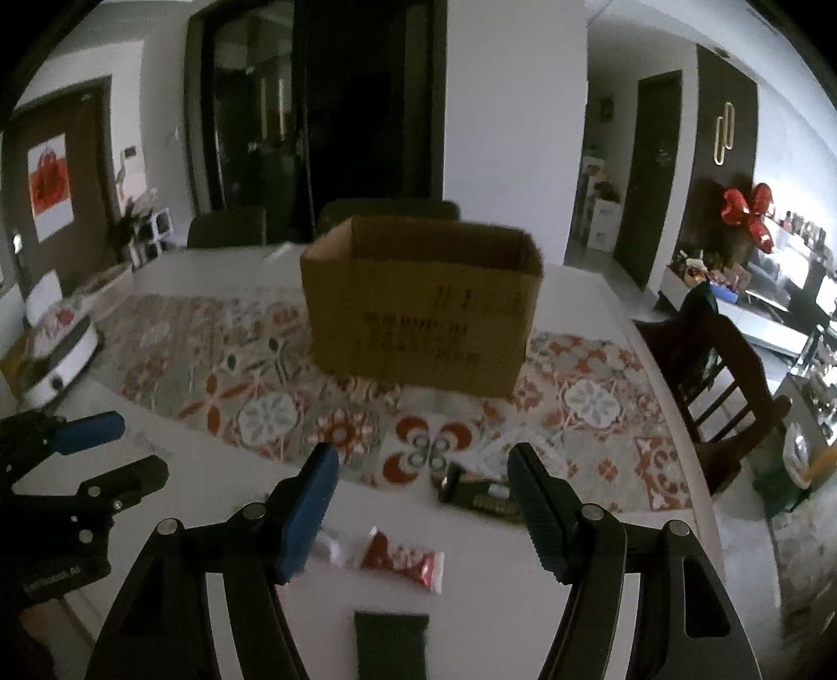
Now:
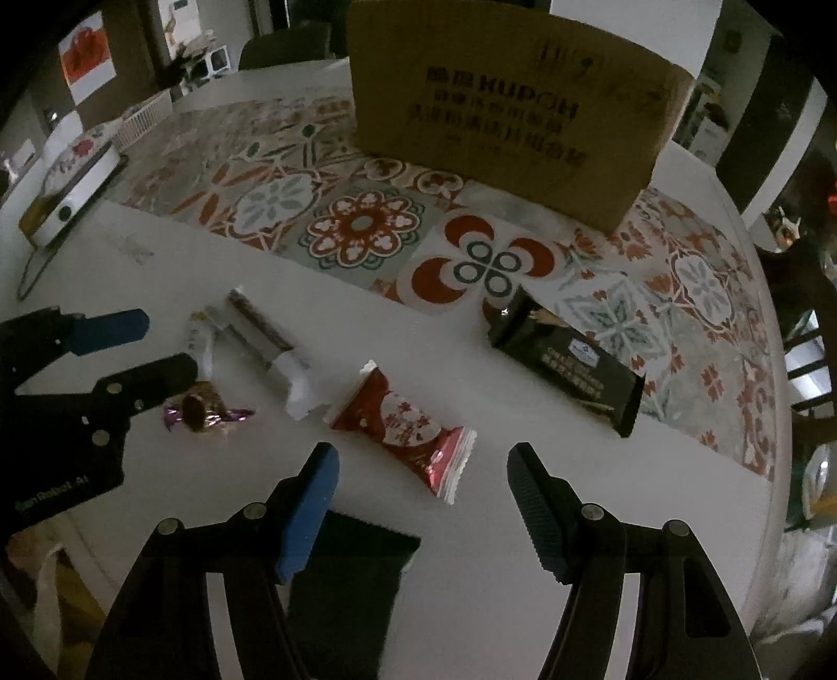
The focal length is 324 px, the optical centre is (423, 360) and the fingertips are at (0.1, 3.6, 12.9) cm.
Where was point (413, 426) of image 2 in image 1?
[408, 557]
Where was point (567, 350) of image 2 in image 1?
[487, 493]
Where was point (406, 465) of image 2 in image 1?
[409, 578]
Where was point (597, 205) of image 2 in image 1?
[494, 383]
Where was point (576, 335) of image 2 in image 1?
[492, 482]
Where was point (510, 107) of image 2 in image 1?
[423, 335]
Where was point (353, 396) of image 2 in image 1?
[369, 548]
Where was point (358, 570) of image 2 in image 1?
[394, 643]
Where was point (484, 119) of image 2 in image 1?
[407, 345]
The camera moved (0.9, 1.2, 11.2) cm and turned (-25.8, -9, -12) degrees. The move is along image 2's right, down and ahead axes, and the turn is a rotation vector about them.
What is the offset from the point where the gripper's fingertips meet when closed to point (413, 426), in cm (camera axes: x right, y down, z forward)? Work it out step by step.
Same point in image 1: (408, 557)
Lens distortion: too large to triangulate
Depth by eye ≈ 12.8 cm
Right of the camera = (x - centre x) · depth / focal length = (413 - 423) · 12.8 / 324 = -0.4 cm
Down from the camera = (y - centre y) · depth / focal length = (426 - 360) · 12.8 / 324 = 2.6 cm
From the fingertips = (right, down, depth) - fingertips = (-0.4, 2.6, 12.8) - (0.1, 3.6, 12.9) = (-0.5, -1.0, -0.1) cm
If I closed now, would that point be between the fingertips? yes
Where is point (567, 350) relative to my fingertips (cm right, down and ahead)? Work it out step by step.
Same point in image 1: (487, 493)
Lens distortion: too large to triangulate
Depth by eye ≈ 15.4 cm
Right of the camera ≈ 7.4 cm
Down from the camera ≈ -0.5 cm
From the fingertips = (right, down, depth) - fingertips = (7.4, -0.5, 15.4) - (0.1, 3.6, 12.9) = (7.3, -4.1, 2.5) cm
If I closed now, would that point be between the fingertips? no
